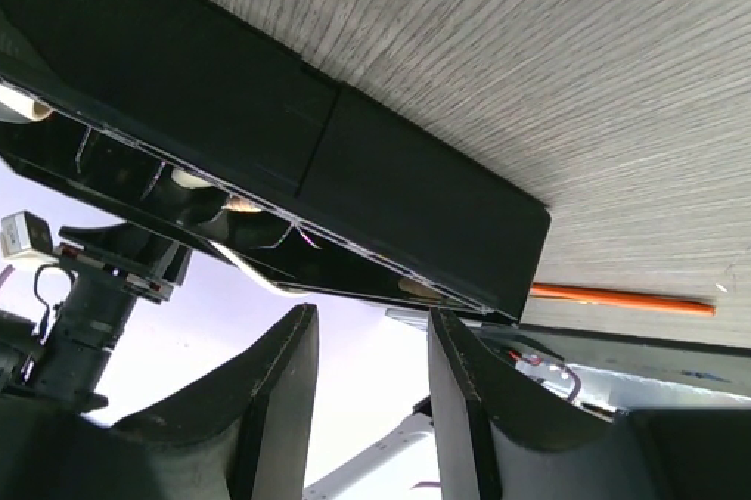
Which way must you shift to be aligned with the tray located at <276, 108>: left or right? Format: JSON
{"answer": "left"}
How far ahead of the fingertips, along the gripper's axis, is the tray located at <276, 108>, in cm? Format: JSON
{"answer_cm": 7.2}
